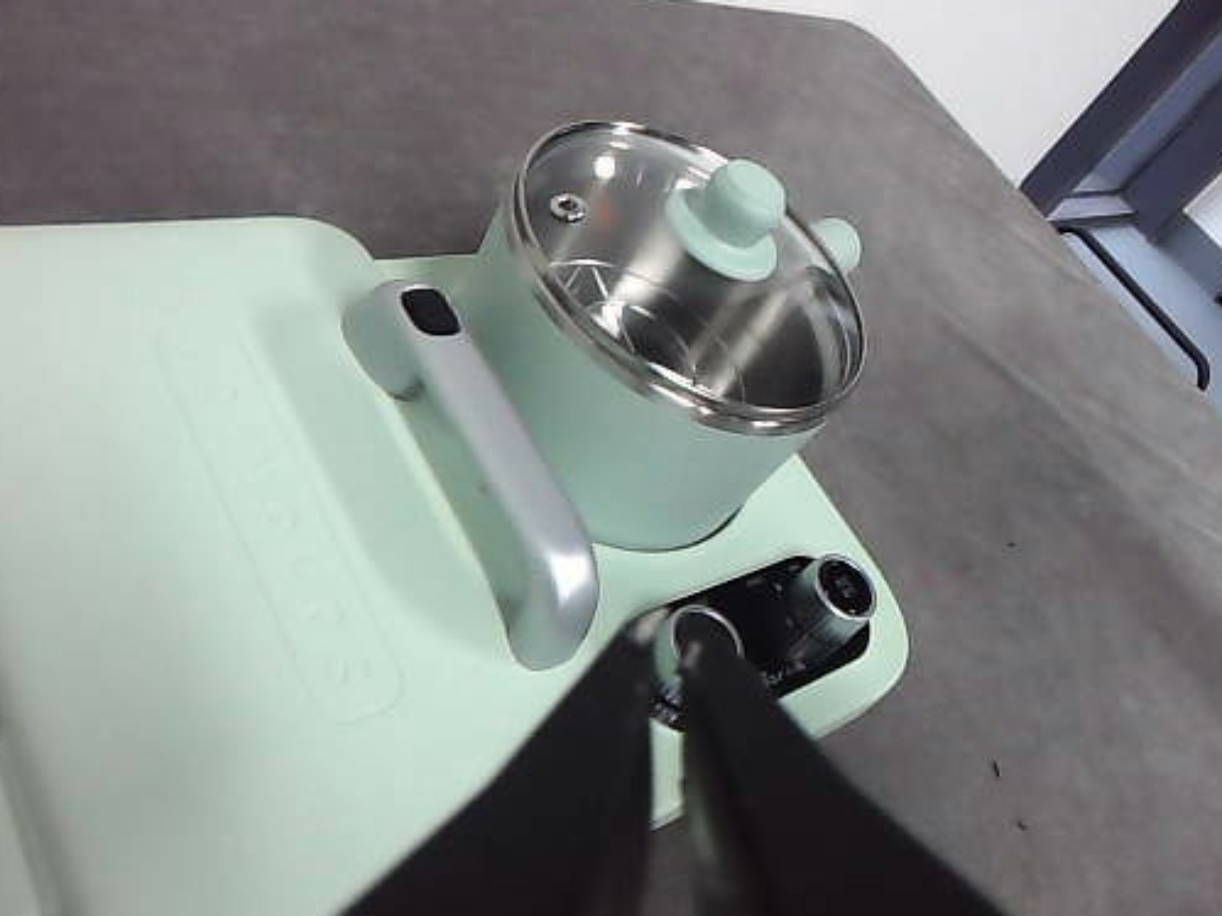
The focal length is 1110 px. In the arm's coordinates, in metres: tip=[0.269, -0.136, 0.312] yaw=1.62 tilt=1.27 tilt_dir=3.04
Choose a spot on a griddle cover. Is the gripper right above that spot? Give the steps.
Griddle cover: pixel (162, 581)
Spot straight below the gripper: below the picture
Gap right in the picture ≈ -0.069 m
Gap up in the picture ≈ 0.128 m
Picture right, in the arm's axes = (cos(yaw), sin(yaw)) = (cos(1.62), sin(1.62)) = (-0.049, 0.999)
Picture up, in the arm's axes = (-sin(yaw), cos(yaw)) = (-0.999, -0.049)
Move = gap right × picture right + gap up × picture up = -0.069 × (-0.049, 0.999) + 0.128 × (-0.999, -0.049) = (-0.124, -0.075) m
New position = tip + move = (0.269, -0.136) + (-0.124, -0.075) = (0.145, -0.211) m
Length of the move = √((-0.124)² + (-0.075)²) = 0.145 m
Lined up (within 0.02 m)? 0.145 ≥ 0.02, so no
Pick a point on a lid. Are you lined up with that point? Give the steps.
Lid: pixel (691, 277)
Spot straight below the gripper: below the picture
Gap right in the picture ≈ 0.070 m
Gap up in the picture ≈ 0.284 m
Picture right, in the arm's axes = (cos(yaw), sin(yaw)) = (cos(1.62), sin(1.62)) = (-0.049, 0.999)
Picture up, in the arm's axes = (-sin(yaw), cos(yaw)) = (-0.999, -0.049)
Move = gap right × picture right + gap up × picture up = 0.070 × (-0.049, 0.999) + 0.284 × (-0.999, -0.049) = (-0.287, 0.056) m
New position = tip + move = (0.269, -0.136) + (-0.287, 0.056) = (-0.018, -0.080) m
Length of the move = √((-0.287)² + 0.056²) = 0.292 m
Lined up (within 0.02 m)? 0.292 ≥ 0.02, so no
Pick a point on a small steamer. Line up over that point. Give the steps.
Small steamer: pixel (628, 471)
Spot straight below the gripper: below the picture
Gap right in the picture ≈ 0.065 m
Gap up in the picture ≈ 0.217 m
Picture right, in the arm's axes = (cos(yaw), sin(yaw)) = (cos(1.62), sin(1.62)) = (-0.049, 0.999)
Picture up, in the arm's axes = (-sin(yaw), cos(yaw)) = (-0.999, -0.049)
Move = gap right × picture right + gap up × picture up = 0.065 × (-0.049, 0.999) + 0.217 × (-0.999, -0.049) = (-0.220, 0.054) m
New position = tip + move = (0.269, -0.136) + (-0.220, 0.054) = (0.049, -0.082) m
Length of the move = √((-0.220)² + 0.054²) = 0.227 m
Already lined up (within 0.02 m)? 0.227 ≥ 0.02, so no
